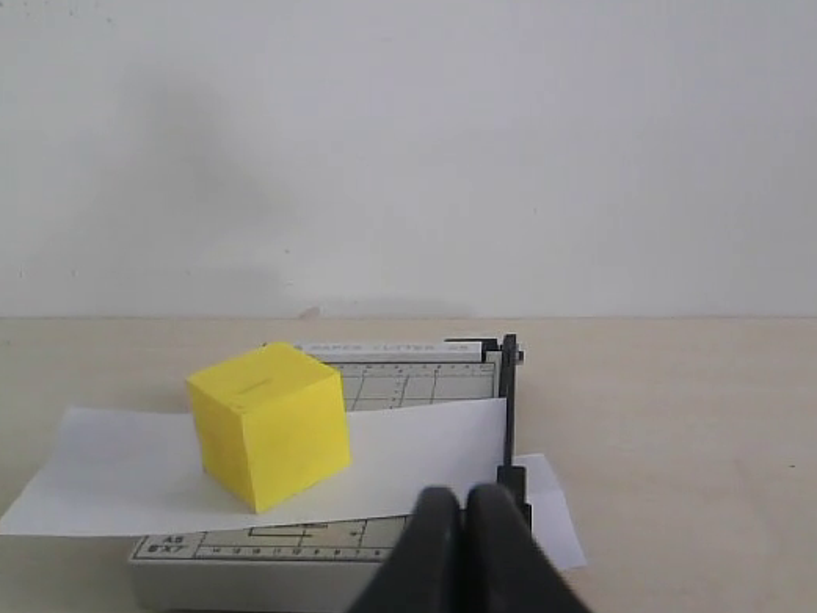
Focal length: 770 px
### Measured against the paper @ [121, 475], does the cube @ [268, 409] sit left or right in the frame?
right

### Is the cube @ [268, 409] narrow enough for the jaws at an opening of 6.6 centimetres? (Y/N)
N

